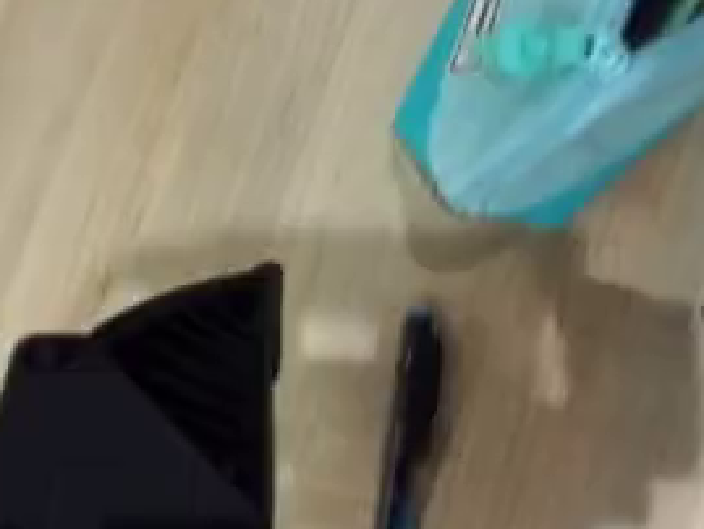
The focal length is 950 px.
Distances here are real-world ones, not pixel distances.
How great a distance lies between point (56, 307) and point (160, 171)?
0.068 m

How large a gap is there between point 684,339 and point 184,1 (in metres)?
0.235

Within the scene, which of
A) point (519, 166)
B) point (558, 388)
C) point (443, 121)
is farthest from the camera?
point (558, 388)

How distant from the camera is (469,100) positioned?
32.3cm

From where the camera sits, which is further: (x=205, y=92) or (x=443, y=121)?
(x=205, y=92)

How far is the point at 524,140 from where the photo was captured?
302mm

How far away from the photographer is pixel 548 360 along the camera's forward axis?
0.366m

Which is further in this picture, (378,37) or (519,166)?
(378,37)

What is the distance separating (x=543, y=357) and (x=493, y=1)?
13.2 cm

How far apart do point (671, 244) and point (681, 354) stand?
41mm

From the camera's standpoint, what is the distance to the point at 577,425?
1.191 feet

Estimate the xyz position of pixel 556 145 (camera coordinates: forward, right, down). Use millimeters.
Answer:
(303, 63, -37)

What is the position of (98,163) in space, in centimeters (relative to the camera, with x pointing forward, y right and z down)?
(37.7, -10.2, -4.1)

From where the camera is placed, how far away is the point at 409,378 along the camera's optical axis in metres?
0.360

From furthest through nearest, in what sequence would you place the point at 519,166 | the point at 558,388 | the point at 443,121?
the point at 558,388 > the point at 443,121 > the point at 519,166

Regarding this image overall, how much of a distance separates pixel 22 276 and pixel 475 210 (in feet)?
0.590

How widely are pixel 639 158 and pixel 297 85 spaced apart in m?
0.135

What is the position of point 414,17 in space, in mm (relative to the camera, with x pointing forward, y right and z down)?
(379, 25, -98)

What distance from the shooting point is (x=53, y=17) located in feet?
1.257

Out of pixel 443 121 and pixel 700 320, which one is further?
pixel 700 320

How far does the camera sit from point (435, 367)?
0.361m

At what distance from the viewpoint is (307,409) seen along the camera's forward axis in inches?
14.40

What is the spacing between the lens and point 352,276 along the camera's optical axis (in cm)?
37.0
